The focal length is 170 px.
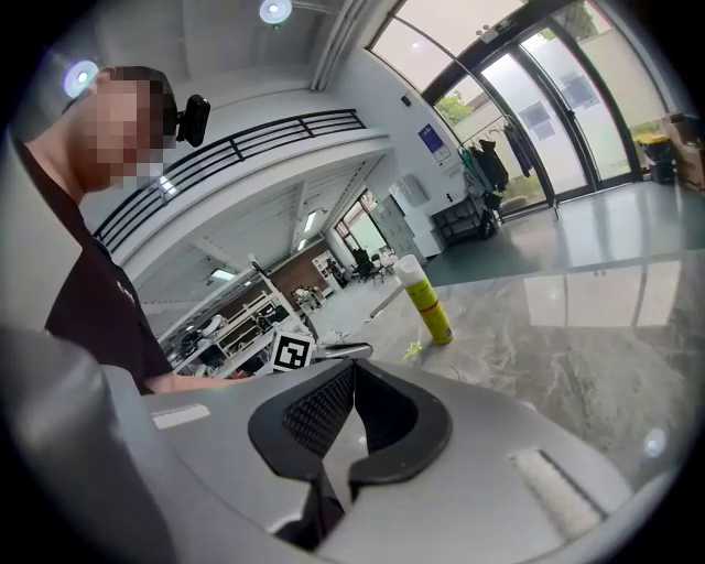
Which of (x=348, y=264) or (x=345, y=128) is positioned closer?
(x=345, y=128)

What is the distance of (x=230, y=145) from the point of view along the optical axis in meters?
1.812

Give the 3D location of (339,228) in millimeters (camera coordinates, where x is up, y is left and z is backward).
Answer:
(1507, 481, -4961)

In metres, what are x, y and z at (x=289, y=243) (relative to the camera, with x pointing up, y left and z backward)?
(1.046, 2.063, -4.903)

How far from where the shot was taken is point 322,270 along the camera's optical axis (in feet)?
16.990

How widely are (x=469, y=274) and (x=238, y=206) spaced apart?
10.218ft

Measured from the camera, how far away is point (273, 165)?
1915 mm

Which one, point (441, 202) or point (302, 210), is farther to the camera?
point (302, 210)

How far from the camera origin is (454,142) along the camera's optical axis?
6.655 feet

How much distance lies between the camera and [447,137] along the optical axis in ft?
6.625

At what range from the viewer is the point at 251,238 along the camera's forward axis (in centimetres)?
343.4

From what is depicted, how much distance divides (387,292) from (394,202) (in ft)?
6.537

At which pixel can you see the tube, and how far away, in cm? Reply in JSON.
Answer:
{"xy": [429, 300], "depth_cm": 35.0}

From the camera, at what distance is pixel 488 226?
2.199 meters

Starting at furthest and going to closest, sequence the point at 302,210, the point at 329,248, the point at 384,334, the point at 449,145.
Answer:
the point at 329,248 → the point at 302,210 → the point at 449,145 → the point at 384,334

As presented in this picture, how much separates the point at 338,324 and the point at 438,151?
408.5 centimetres

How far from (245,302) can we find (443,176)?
6.049 m

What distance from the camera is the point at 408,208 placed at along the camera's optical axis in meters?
3.170

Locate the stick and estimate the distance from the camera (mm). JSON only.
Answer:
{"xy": [414, 350], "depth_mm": 422}
